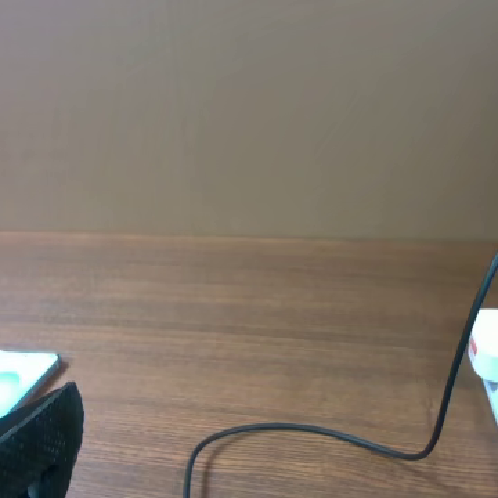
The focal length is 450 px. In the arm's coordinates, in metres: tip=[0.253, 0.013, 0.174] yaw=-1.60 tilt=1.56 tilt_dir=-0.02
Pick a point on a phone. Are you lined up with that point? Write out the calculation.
Phone: pixel (7, 378)
Spot straight below the gripper: below the image
Offset right in the image: about -0.248 m
Offset up in the image: about 0.215 m
Image right, in the arm's axes = (cos(yaw), sin(yaw)) = (cos(-1.60), sin(-1.60)) = (-0.029, -1.000)
Image up, in the arm's axes = (-sin(yaw), cos(yaw)) = (1.000, -0.029)
Move = offset right * image right + offset up * image up = -0.248 * (-0.029, -1.000) + 0.215 * (1.000, -0.029) = (0.222, 0.242) m
Target = tip + move = (0.253, 0.013) + (0.222, 0.242) = (0.475, 0.255) m
Distance to move = sqrt(0.222^2 + 0.242^2) = 0.328 m
Lined up (within 0.02 m)? 0.328 >= 0.02, so no
